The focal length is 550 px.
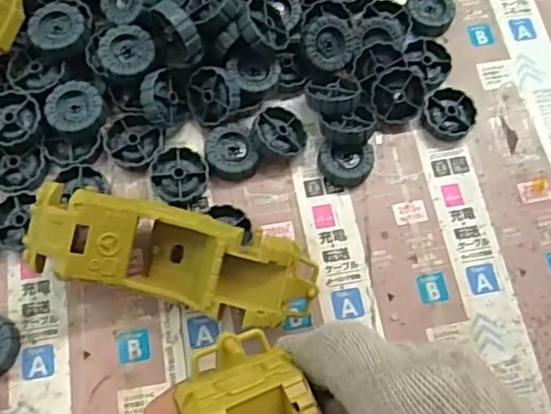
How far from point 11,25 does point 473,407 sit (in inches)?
14.32

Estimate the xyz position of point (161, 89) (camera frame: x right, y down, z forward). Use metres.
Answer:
(-0.078, -0.080, 0.378)

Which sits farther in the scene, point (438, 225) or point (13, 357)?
point (438, 225)

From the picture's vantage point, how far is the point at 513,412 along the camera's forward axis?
0.681ft

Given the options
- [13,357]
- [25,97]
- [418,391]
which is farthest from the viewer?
[25,97]

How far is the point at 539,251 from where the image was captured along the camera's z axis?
37.9 cm

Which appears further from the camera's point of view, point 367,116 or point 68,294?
point 367,116

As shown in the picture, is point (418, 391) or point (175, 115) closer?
point (418, 391)

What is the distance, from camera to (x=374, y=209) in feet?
1.263

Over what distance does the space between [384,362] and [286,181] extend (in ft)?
0.644

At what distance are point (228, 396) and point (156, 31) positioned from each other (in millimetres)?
262

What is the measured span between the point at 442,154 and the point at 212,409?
0.264 metres

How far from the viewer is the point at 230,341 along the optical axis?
0.238m

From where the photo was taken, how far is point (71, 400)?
0.337m

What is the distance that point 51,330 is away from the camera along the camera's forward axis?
35.1cm

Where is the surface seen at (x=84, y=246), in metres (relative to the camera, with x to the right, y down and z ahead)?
(-0.109, 0.023, 0.317)

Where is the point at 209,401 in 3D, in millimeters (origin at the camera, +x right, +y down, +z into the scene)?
(-27, 79, 222)

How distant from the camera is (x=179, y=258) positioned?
351 mm

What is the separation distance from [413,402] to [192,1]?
31.1cm

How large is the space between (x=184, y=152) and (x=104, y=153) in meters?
0.057

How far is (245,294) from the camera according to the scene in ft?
1.009

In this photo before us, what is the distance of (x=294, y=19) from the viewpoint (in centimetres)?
41.0

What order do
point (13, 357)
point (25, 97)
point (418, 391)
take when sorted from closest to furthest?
point (418, 391) < point (13, 357) < point (25, 97)
